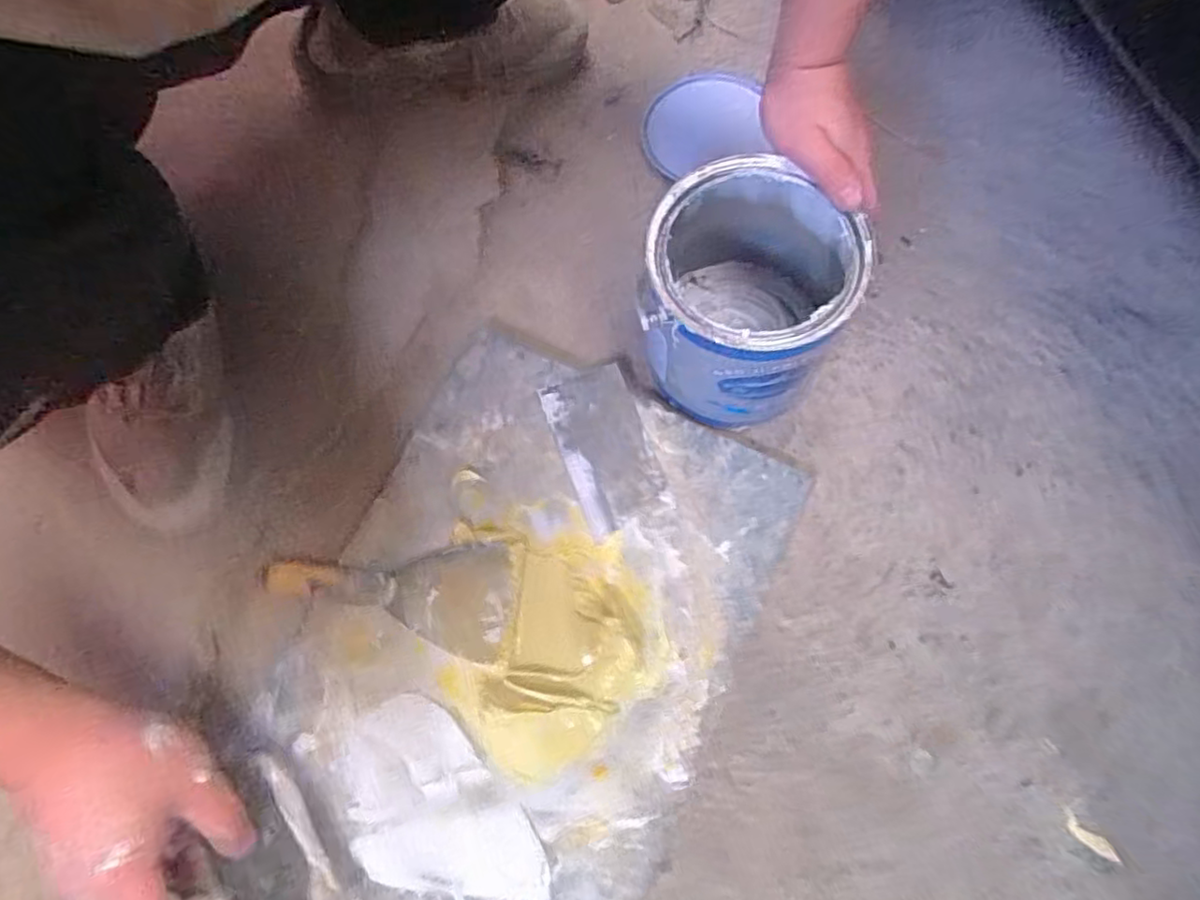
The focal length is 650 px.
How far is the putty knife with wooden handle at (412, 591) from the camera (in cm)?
51.9
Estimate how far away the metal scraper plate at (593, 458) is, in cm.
55.7
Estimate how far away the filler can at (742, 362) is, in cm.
52.0
